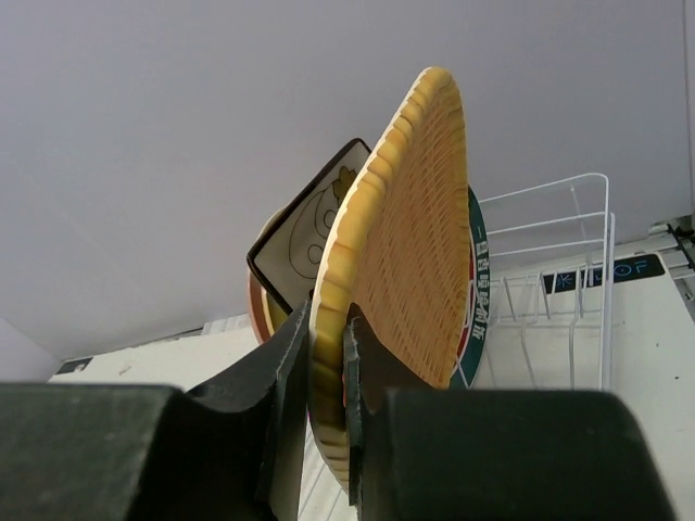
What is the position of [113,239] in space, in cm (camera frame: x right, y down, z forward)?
(-38.2, -4.5, 68.9)

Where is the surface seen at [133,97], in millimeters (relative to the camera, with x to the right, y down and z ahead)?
(-261, -206, 512)

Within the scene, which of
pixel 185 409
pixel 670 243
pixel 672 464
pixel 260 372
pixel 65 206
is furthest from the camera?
pixel 65 206

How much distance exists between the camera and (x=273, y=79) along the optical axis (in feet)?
1.52

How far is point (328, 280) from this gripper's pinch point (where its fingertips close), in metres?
0.03

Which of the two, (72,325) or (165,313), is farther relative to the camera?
(72,325)

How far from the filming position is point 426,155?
199mm

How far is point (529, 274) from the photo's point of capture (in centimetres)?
49.8

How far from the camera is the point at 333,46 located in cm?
42.7

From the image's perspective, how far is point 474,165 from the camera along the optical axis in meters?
0.48

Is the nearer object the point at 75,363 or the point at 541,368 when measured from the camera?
the point at 541,368

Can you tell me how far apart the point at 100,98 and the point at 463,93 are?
43.5 centimetres

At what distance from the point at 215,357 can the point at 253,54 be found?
0.44 metres

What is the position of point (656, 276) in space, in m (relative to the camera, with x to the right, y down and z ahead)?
(0.302, 0.009, 0.412)

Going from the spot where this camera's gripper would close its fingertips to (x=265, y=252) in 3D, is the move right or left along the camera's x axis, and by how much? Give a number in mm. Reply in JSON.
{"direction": "left", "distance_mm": 57}

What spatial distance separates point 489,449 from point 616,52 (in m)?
0.46

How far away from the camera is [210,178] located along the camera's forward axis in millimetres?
571

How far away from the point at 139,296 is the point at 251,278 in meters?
0.50

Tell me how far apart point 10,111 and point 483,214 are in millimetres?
630

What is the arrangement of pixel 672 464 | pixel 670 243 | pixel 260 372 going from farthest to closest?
pixel 670 243, pixel 672 464, pixel 260 372

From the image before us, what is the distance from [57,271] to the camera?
2.543 feet

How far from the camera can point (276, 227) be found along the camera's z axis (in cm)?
34.0

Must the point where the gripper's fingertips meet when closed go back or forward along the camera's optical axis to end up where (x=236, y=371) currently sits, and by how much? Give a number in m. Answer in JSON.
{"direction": "back", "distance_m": 0.062}

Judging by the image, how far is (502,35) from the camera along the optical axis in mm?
389

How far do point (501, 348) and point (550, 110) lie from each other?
24.5cm

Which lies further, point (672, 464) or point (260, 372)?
point (672, 464)

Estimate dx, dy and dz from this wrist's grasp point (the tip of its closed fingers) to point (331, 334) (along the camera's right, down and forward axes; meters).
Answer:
(0.002, 0.002, -0.030)
